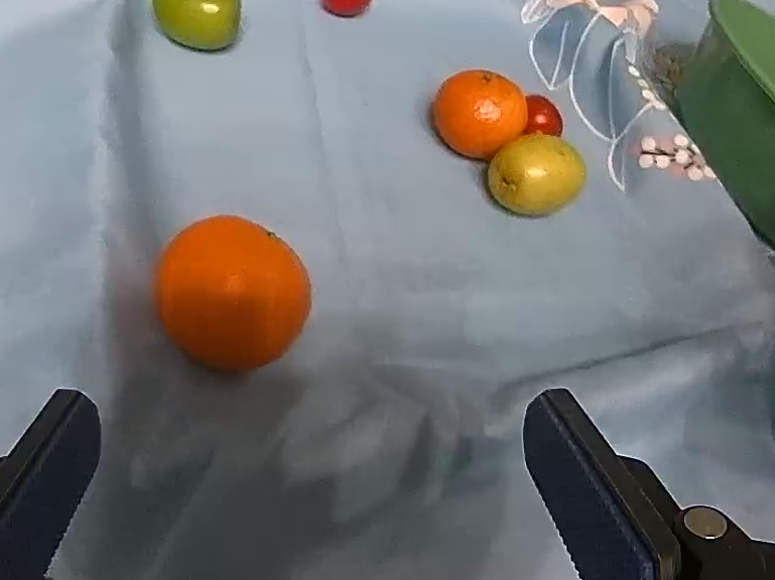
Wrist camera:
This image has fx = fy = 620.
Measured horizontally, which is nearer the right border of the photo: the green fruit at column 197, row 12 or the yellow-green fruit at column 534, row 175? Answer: the yellow-green fruit
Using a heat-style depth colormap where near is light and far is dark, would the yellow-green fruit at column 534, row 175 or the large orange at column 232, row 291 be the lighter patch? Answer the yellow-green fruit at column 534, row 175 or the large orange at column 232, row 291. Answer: the large orange
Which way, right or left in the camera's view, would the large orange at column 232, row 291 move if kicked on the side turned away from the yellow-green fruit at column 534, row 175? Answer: right
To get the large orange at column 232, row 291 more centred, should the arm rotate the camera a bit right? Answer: no
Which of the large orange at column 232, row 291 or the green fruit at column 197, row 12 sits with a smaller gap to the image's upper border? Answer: the green fruit
